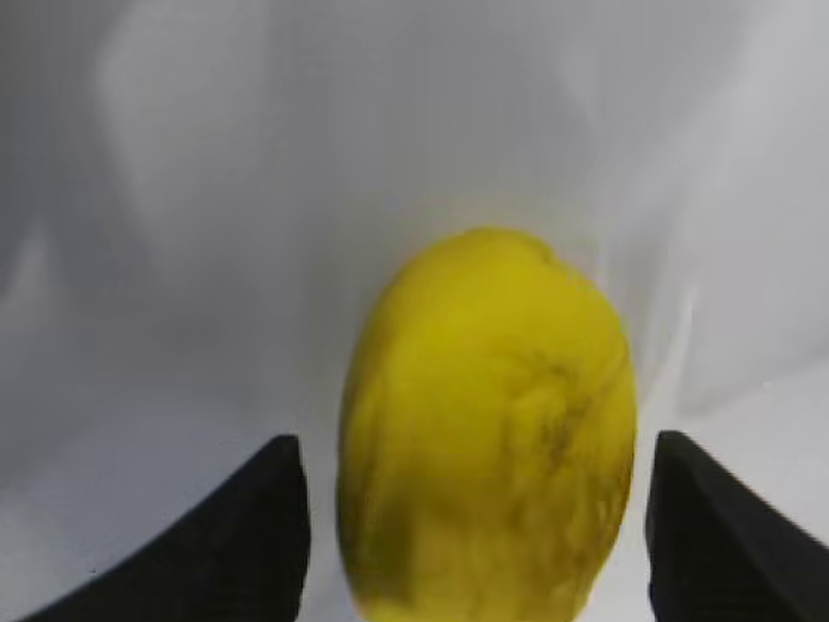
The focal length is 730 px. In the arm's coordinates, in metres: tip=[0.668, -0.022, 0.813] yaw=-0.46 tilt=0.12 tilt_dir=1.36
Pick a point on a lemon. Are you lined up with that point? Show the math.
Lemon: pixel (485, 439)
Spot straight below the gripper: (473, 484)
Offset right in the picture ≈ 0.002 m
Offset up in the picture ≈ 0.017 m
Picture right, in the arm's axes = (cos(yaw), sin(yaw)) = (cos(-0.46), sin(-0.46)) = (0.896, -0.444)
Picture up, in the arm's axes = (-sin(yaw), cos(yaw)) = (0.444, 0.896)
Move = offset right * picture right + offset up * picture up = 0.002 * (0.896, -0.444) + 0.017 * (0.444, 0.896) = (0.009, 0.014) m
New position = tip + move = (0.668, -0.022) + (0.009, 0.014) = (0.677, -0.008) m
Distance to move = sqrt(0.009^2 + 0.014^2) = 0.017 m
Lined up (within 0.02 m)? 0.017 < 0.02, so yes
